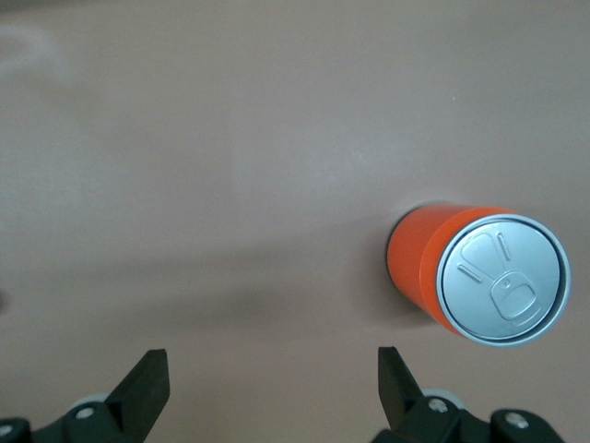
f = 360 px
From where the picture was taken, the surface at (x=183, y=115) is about 0.609 m away.
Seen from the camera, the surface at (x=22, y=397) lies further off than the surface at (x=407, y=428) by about 0.552 m.
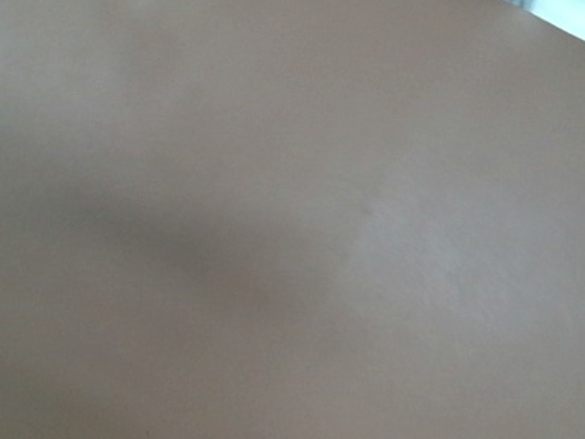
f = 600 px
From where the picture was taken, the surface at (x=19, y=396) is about 0.577 m away.
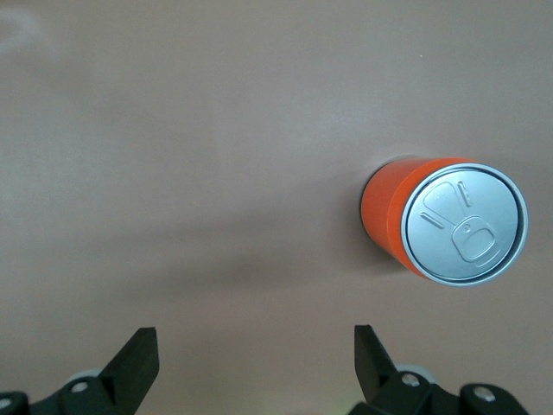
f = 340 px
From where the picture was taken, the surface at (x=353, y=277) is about 0.657 m away.
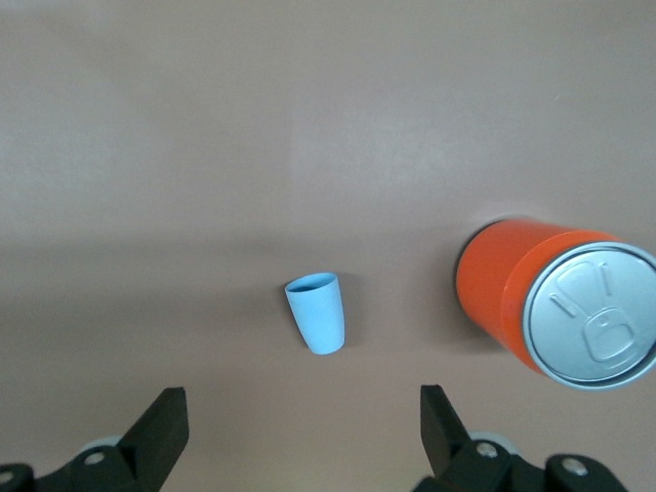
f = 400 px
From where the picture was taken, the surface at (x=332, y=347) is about 0.594 m away.
